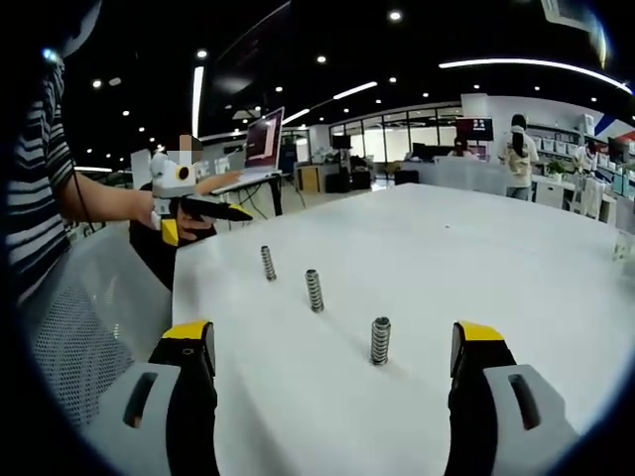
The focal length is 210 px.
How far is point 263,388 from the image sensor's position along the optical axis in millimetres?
150

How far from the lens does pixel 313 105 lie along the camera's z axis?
5054 millimetres

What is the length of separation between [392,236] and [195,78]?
406.0 cm

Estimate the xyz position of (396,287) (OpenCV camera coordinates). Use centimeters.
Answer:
(10.0, 7.3, 28.1)

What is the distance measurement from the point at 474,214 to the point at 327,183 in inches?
194.36

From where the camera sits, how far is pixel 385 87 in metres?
4.181

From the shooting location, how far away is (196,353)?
0.068m

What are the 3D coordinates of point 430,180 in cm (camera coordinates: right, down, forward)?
(236.3, -124.4, 426.2)

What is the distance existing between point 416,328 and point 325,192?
529.3 centimetres

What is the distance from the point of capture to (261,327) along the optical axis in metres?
0.231

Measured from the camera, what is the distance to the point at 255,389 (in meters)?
0.148

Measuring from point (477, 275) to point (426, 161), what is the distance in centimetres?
494.6

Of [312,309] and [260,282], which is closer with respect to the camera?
[312,309]

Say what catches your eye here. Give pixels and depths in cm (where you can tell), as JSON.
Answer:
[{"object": "open laptop", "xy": [266, 137], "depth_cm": 75.7}, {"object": "standing person", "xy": [518, 149]}]

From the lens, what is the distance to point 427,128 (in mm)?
4708

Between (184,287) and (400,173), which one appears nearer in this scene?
(184,287)

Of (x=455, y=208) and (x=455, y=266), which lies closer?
(x=455, y=266)

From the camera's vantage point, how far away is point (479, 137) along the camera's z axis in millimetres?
2642
